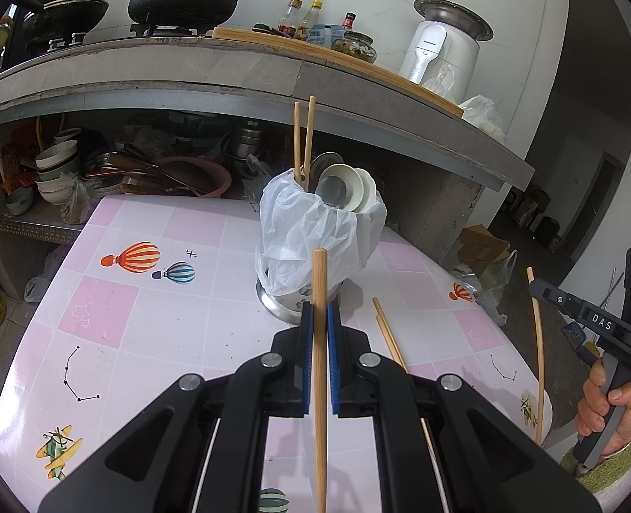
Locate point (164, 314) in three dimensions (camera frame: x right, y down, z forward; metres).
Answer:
(-0.179, 0.070, 0.271)

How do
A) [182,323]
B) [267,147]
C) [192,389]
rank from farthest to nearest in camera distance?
1. [267,147]
2. [182,323]
3. [192,389]

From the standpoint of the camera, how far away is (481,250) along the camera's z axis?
0.96 meters

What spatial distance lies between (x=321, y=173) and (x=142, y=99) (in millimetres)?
318

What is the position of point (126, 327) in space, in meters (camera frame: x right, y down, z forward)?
(-0.217, 0.084, 0.236)

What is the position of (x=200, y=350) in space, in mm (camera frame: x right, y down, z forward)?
(-125, 103, 255)

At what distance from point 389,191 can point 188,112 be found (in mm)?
633

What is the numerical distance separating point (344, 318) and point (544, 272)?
359.4cm

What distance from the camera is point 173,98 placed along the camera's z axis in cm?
30.4

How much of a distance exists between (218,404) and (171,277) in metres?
0.30

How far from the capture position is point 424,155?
0.45 metres

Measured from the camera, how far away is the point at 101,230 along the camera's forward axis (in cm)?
31.5

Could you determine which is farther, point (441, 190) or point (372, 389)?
point (441, 190)

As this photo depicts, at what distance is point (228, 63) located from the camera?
0.26 meters

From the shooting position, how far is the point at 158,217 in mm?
378

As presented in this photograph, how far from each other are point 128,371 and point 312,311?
230 mm

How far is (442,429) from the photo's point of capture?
0.170ft

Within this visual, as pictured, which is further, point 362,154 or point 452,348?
point 362,154

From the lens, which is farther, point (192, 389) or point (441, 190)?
point (441, 190)

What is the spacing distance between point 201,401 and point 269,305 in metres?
0.27

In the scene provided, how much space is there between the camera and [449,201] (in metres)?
0.54

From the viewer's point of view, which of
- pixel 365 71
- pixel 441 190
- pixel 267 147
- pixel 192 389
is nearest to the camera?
pixel 192 389

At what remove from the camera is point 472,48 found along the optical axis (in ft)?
1.61
